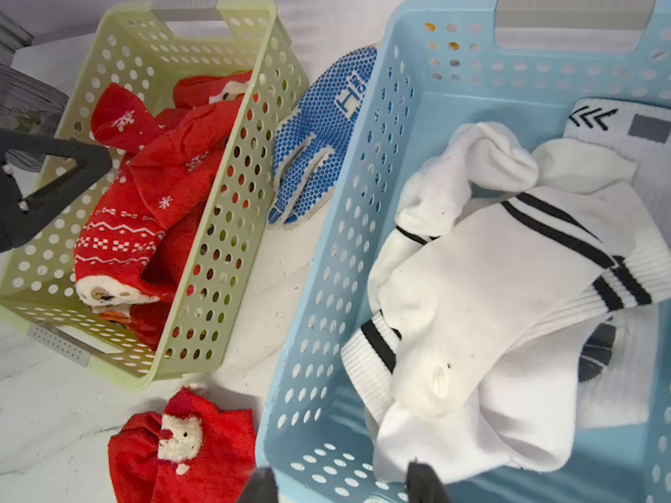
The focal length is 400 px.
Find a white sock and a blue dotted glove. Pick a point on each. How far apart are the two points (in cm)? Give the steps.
White sock: at (658, 137), depth ≈ 25.5 cm
Blue dotted glove: at (310, 144), depth ≈ 35.5 cm
Gap in the image plane ≈ 22.7 cm
Depth gap = 35.5 − 25.5 = 10.0 cm
Distance = √(gap in the image plane² + depth gap²) = √(22.7² + 10.0²) = 24.8 cm
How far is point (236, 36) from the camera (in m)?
0.36
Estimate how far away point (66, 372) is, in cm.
42.0
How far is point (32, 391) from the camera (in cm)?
43.3
